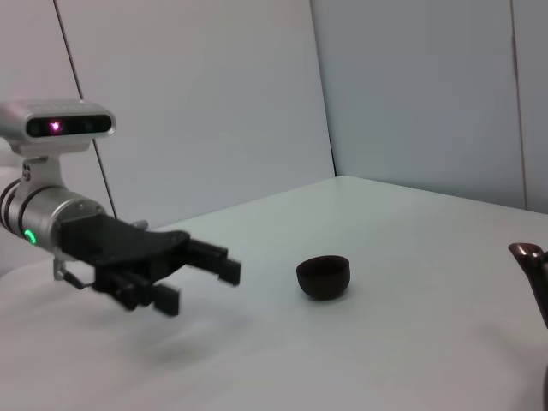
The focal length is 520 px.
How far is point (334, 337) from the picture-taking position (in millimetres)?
417

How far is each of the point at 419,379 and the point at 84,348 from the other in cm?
30.2

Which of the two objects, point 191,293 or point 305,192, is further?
point 305,192

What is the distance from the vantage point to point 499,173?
66.9cm

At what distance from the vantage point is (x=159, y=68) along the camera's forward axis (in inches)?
31.51

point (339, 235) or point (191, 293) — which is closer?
point (191, 293)

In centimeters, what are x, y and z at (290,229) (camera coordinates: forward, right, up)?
(71.0, 1.5, -3.2)

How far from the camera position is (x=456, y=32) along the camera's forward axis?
0.657m

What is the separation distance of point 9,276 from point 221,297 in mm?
377

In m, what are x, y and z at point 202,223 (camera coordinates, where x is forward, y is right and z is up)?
(0.827, -0.123, -0.026)

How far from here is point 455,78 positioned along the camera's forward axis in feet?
2.235

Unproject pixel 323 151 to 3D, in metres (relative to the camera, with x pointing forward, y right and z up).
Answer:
(0.956, 0.080, 0.103)

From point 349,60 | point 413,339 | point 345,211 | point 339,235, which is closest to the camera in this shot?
point 413,339

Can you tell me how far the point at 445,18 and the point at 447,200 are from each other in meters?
0.237

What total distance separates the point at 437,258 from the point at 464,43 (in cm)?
29.1

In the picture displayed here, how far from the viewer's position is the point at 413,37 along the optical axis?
722 millimetres

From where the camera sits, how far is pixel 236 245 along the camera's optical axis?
686 mm

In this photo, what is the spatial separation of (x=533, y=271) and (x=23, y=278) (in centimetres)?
66.8

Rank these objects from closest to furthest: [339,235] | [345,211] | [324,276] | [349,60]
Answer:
[324,276] < [339,235] < [345,211] < [349,60]

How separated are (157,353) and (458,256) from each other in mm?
306

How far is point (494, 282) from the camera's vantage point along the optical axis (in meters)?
0.461

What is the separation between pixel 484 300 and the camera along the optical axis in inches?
17.06
